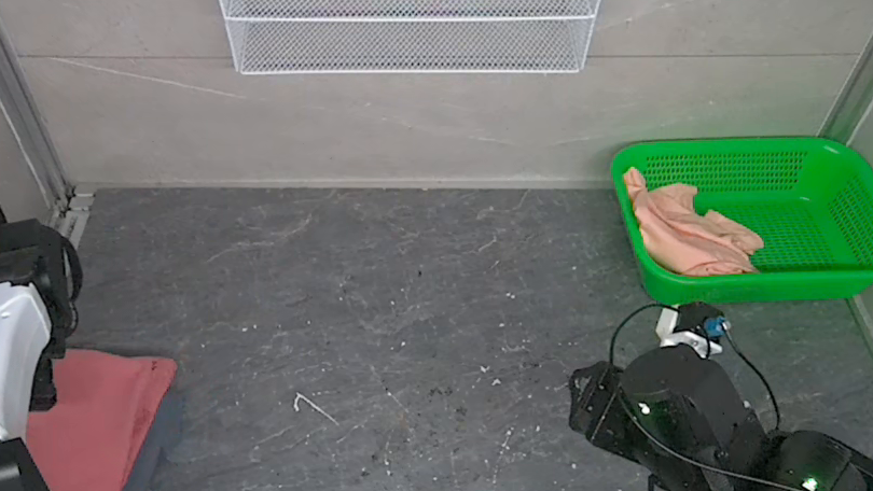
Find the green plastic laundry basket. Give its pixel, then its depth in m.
(717, 221), 1.154 m
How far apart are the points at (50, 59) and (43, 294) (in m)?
0.591
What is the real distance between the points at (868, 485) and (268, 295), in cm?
78.0
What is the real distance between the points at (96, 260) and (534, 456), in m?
0.678
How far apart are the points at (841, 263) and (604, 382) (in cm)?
65.8
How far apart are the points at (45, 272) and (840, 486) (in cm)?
60.1
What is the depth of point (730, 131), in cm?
118.7
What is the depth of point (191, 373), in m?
1.020
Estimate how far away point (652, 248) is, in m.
1.037
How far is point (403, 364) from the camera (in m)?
1.029
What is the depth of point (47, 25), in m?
1.053
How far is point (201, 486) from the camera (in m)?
0.924
